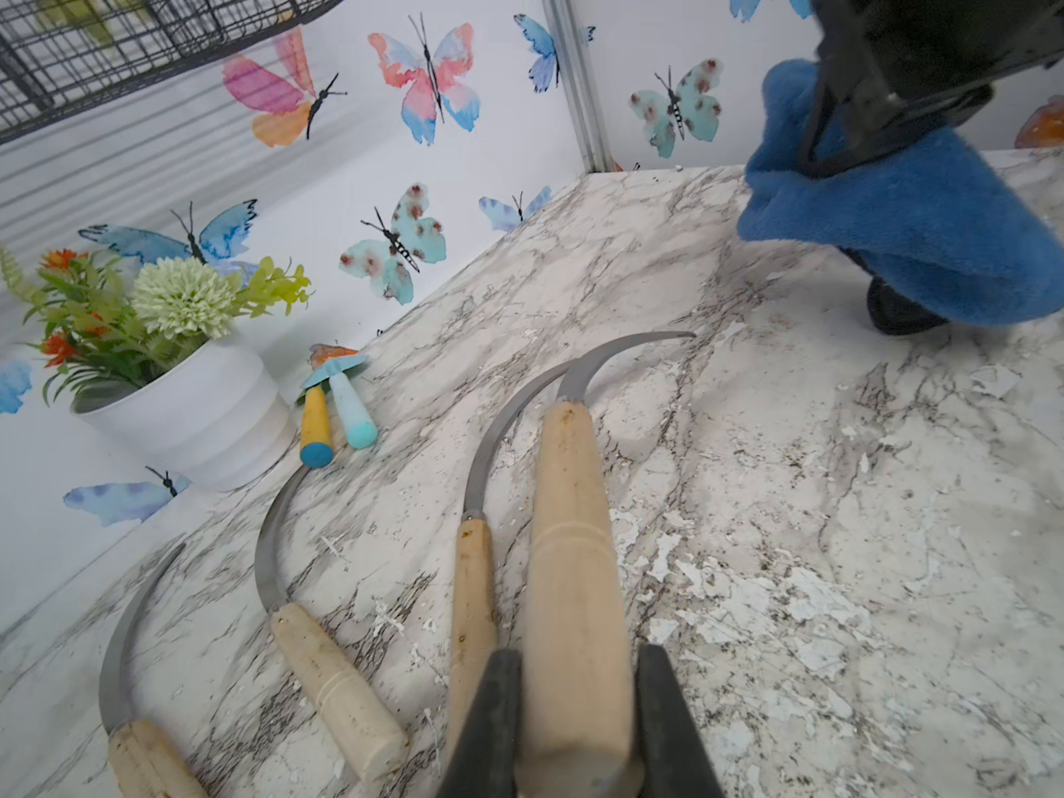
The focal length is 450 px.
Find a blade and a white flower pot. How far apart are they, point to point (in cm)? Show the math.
Blade: at (273, 595), depth ≈ 30.2 cm
White flower pot: at (206, 424), depth ≈ 36.4 cm
Difference across the image ≈ 14.0 cm
Depth difference = 36.4 - 30.2 = 6.2 cm
Total distance = sqrt(difference across the image^2 + depth difference^2) = sqrt(14.0^2 + 6.2^2) = 15.3 cm
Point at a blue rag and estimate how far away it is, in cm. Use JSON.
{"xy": [941, 231], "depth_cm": 20.4}
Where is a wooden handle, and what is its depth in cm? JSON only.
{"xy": [363, 727], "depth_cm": 20.5}
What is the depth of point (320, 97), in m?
0.482
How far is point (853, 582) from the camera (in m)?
0.206
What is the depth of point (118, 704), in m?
0.282
